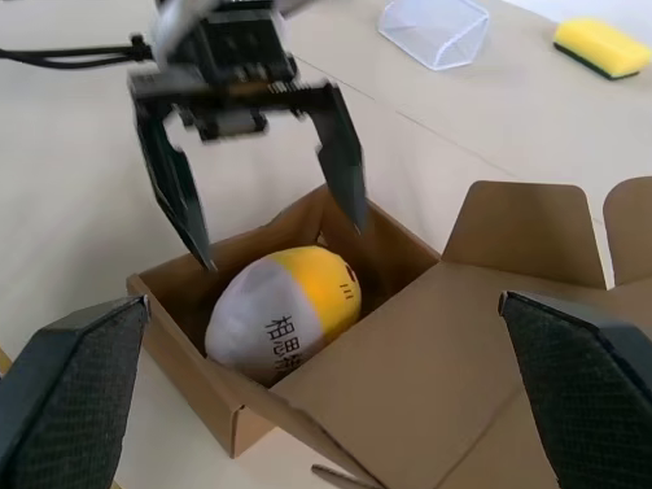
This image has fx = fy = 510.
camera to the spot at (x=263, y=51) distance pls
In m, please. Return JSON. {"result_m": 0.204}
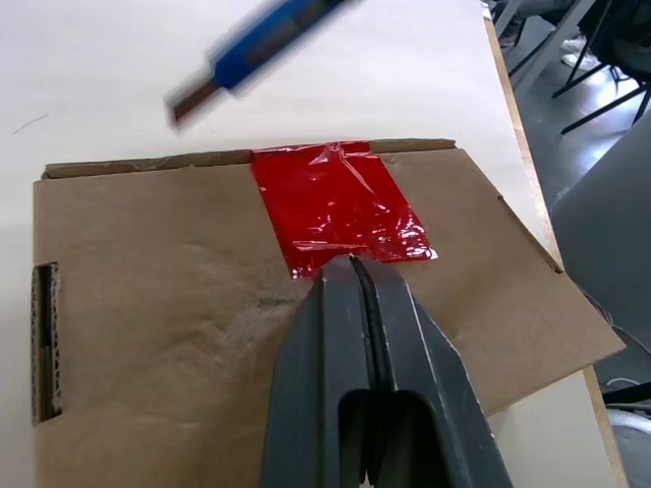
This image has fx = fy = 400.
camera to the spot at (x=502, y=376) distance pls
In m, please. Return JSON. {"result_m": 0.106}
